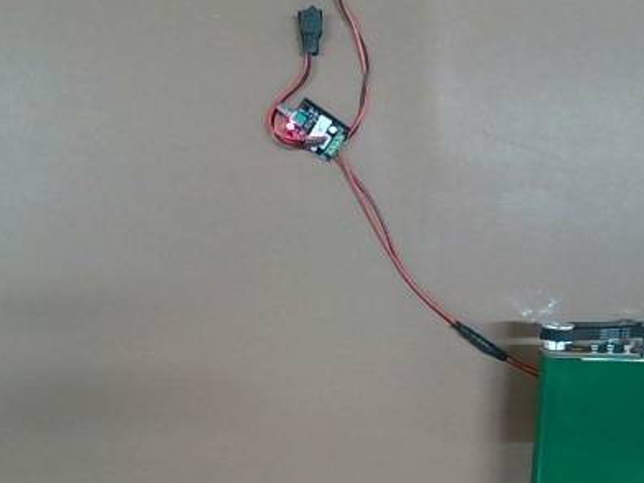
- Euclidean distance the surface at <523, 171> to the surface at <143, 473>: 454 mm.
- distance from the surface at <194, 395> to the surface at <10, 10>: 376 mm.
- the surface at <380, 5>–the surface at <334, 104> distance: 94 mm.
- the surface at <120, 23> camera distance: 567 mm.
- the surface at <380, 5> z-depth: 574 mm.
